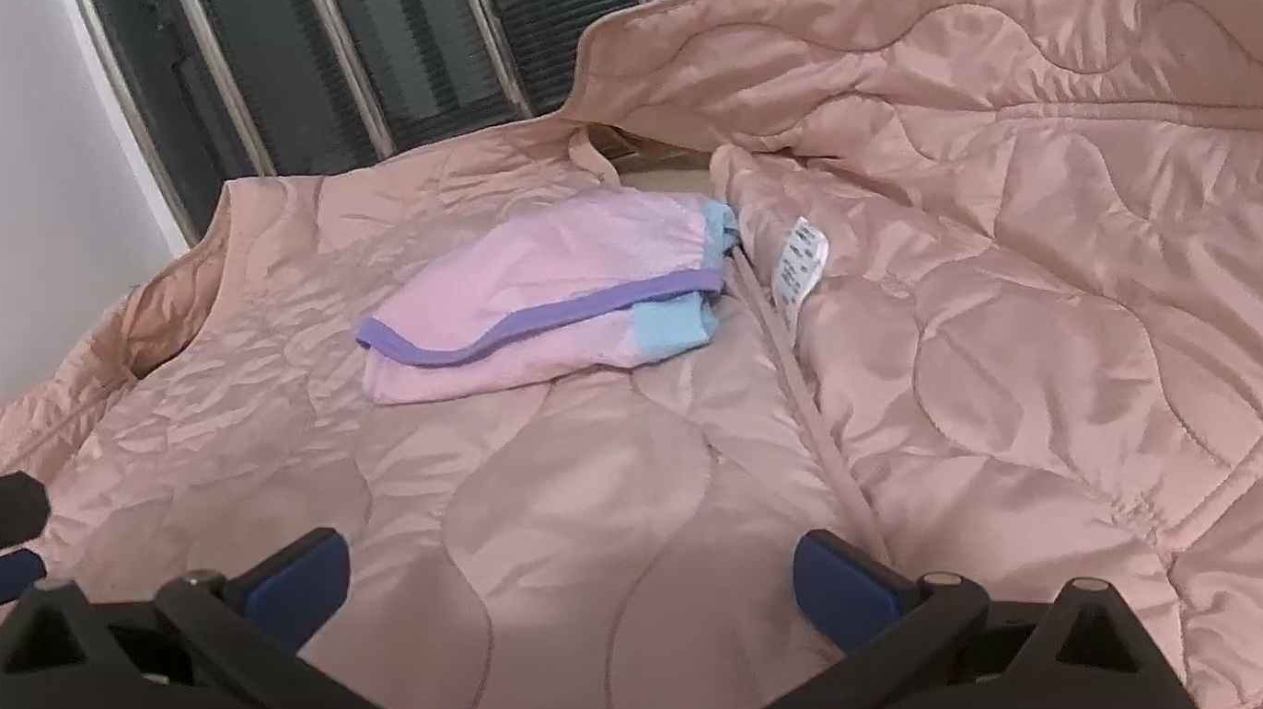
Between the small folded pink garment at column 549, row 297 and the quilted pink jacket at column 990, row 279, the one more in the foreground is the quilted pink jacket.
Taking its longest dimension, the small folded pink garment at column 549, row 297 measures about 15.9 cm.
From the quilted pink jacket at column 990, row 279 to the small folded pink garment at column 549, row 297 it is 17.2 cm.
